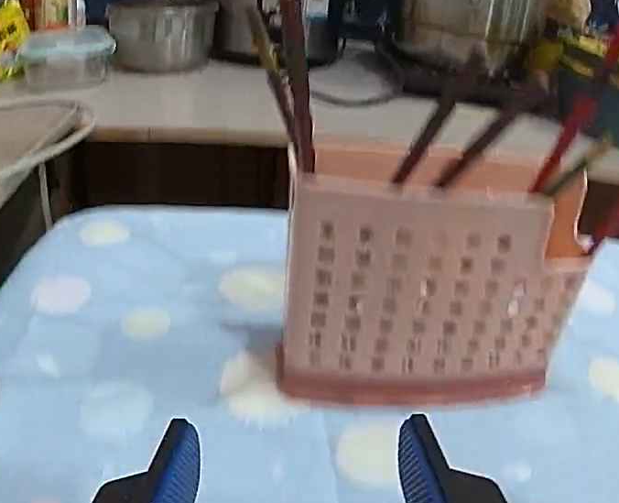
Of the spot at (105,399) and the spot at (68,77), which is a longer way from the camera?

The spot at (68,77)

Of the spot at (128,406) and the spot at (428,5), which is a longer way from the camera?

The spot at (428,5)

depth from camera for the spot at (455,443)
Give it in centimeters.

About 31.9 cm

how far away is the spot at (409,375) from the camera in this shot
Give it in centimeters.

About 33.5 cm

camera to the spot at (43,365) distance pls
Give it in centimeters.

About 34.3 cm

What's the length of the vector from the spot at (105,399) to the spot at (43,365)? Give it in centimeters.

About 5.8 cm

